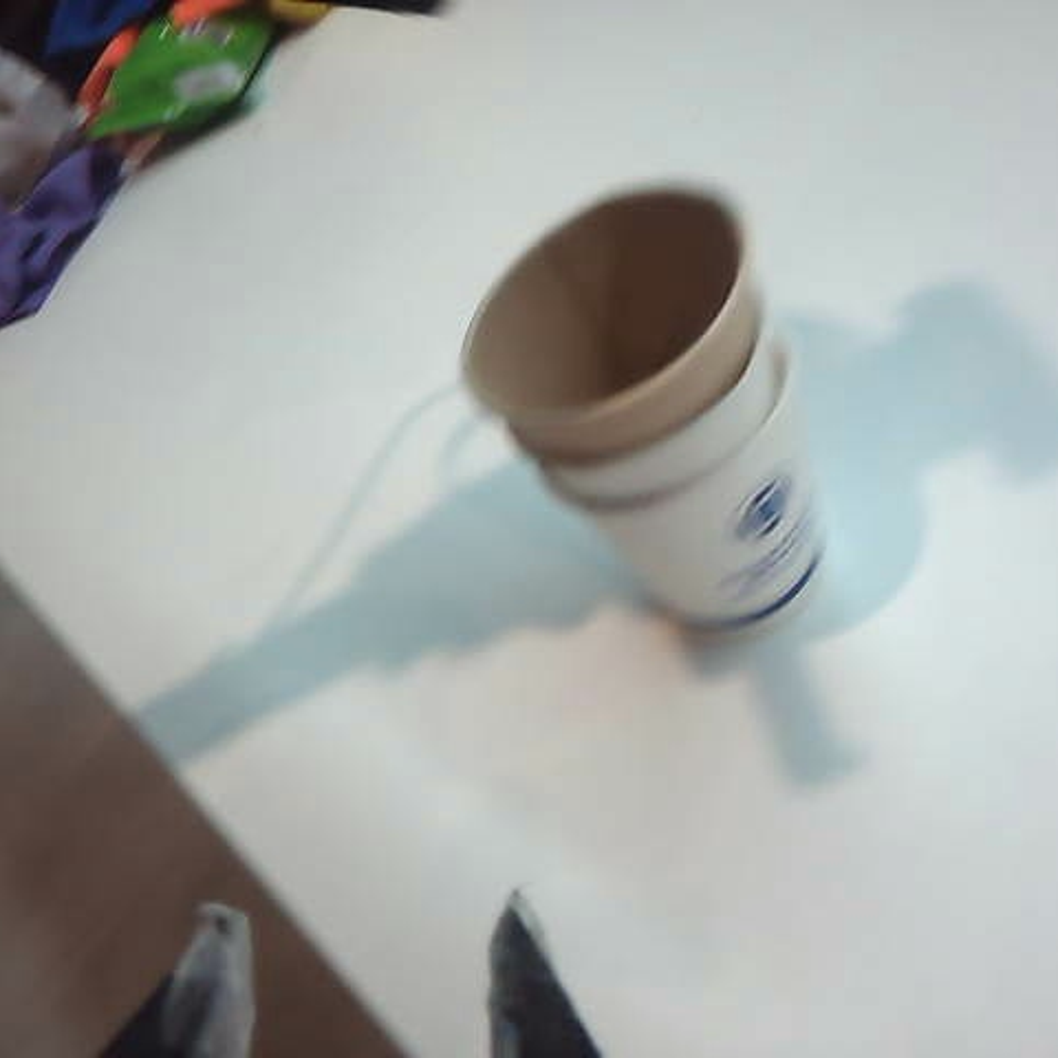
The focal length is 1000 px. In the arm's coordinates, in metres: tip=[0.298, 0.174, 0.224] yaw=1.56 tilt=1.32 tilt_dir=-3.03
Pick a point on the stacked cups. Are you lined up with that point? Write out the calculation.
Stacked cups: pixel (668, 422)
Going straight down, the gripper lands: below the picture
Gap right in the picture: about 0.019 m
Gap up in the picture: about 0.142 m
Picture right, in the arm's axes = (cos(yaw), sin(yaw)) = (cos(1.56), sin(1.56)) = (0.011, 1.000)
Picture up, in the arm's axes = (-sin(yaw), cos(yaw)) = (-1.000, 0.011)
Move = gap right * picture right + gap up * picture up = 0.019 * (0.011, 1.000) + 0.142 * (-1.000, 0.011) = (-0.142, 0.021) m
Target = tip + move = (0.298, 0.174) + (-0.142, 0.021) = (0.156, 0.195) m
Distance to move = sqrt((-0.142)^2 + 0.021^2) = 0.144 m
Lined up (within 0.02 m)? 0.144 >= 0.02, so no
